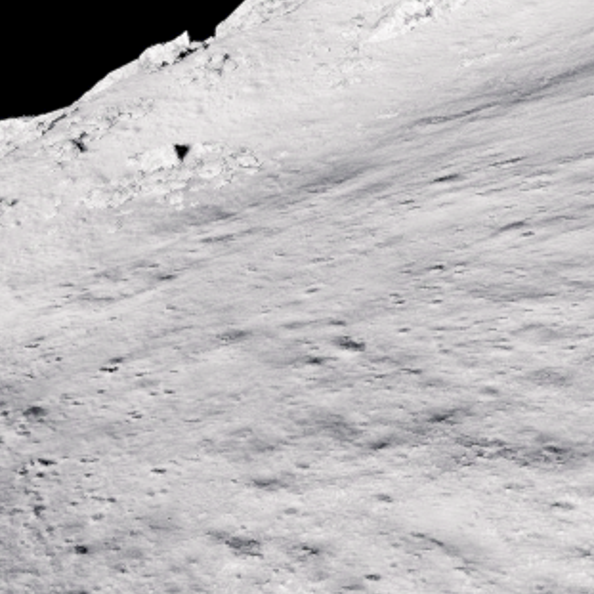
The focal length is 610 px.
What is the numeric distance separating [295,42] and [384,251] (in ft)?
113

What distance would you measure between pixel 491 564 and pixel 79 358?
1568 centimetres

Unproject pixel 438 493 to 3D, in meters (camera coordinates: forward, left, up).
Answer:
(10.43, -2.41, -3.42)

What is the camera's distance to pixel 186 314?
20.5m

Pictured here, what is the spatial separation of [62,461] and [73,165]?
30.7 m

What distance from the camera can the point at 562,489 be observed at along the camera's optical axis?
384 inches

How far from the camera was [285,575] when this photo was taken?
9.85 m

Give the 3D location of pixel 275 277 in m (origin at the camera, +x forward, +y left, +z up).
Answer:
(20.54, 0.76, 0.57)

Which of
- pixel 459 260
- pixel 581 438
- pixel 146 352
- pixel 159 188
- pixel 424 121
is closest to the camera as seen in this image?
pixel 581 438

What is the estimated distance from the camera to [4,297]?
30.4m

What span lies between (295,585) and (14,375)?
15.7 m

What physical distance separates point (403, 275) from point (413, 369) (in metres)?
4.42

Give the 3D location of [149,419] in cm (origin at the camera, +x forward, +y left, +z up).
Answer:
(1531, 382, -317)

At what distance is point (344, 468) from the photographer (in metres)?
11.7

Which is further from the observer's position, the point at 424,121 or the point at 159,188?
the point at 159,188

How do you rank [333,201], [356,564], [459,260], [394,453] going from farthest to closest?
1. [333,201]
2. [459,260]
3. [394,453]
4. [356,564]

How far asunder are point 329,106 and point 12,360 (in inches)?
996

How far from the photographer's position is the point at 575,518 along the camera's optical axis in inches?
363

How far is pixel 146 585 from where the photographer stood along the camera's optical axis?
10.5 m

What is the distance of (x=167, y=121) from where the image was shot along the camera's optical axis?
1713 inches

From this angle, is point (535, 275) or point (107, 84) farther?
point (107, 84)

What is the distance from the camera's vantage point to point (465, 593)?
866cm

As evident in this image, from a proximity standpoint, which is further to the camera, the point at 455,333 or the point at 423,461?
the point at 455,333
